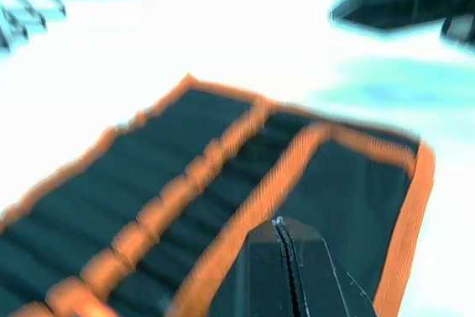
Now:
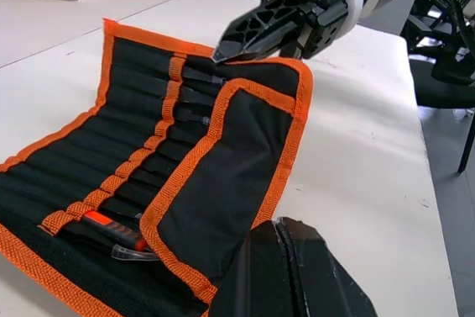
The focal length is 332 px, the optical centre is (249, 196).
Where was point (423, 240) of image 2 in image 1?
out of view
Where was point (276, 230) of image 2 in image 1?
on the gripper
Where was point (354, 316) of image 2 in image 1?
on the gripper
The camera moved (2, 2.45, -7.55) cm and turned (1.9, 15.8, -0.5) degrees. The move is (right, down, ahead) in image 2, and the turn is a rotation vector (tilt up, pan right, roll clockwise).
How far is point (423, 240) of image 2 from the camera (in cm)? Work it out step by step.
Same point in image 1: out of view, so can't triangulate
Depth: about 23.4 cm
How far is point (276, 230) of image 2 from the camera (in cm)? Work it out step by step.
Same point in image 1: it moves with the camera, so can't triangulate
Depth: about 8.5 cm
